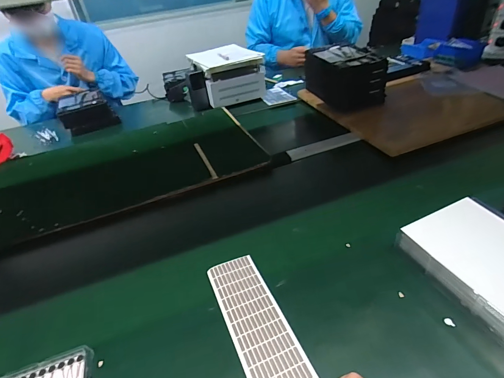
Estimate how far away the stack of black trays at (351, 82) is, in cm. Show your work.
Endpoints: (304, 78), (386, 78)
Real span ≈ 26.7 cm
Span in pixels = 386 - 304 = 82 px
Focal length ≈ 310 px
Distance from the camera = focal length * real span / span in pixels = 310 * 26.7 / 82 = 100.9 cm
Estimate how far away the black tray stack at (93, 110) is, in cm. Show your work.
Endpoints: (59, 120), (110, 105)
Real span ≈ 18.7 cm
Span in pixels = sqrt((110 - 59)^2 + (120 - 105)^2) = 53 px
Distance from the camera = focal length * real span / span in pixels = 310 * 18.7 / 53 = 109.4 cm
